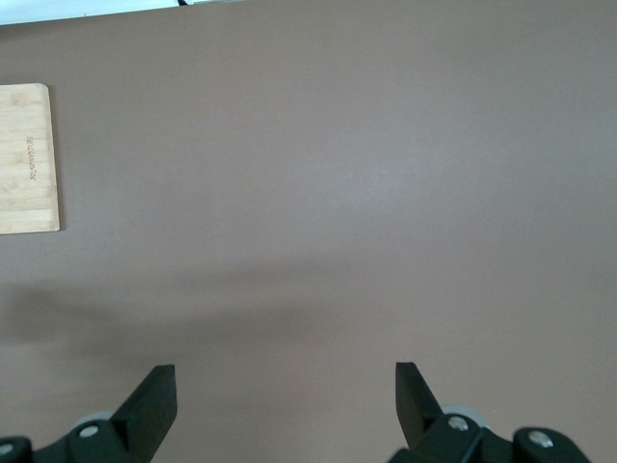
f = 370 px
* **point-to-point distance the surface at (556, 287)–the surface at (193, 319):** 59 centimeters
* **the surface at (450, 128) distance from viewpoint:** 59 centimeters
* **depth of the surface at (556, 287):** 59 centimeters
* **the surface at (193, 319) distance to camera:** 62 centimeters
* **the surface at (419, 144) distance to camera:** 59 centimeters
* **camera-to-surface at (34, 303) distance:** 63 centimeters
